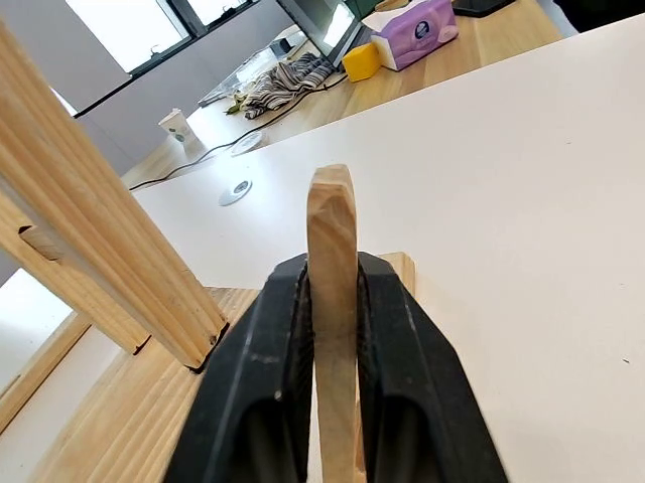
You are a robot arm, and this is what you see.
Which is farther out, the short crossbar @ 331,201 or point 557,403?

point 557,403

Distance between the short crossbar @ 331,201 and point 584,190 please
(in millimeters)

203

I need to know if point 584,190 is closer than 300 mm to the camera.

yes

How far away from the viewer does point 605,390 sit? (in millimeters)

126

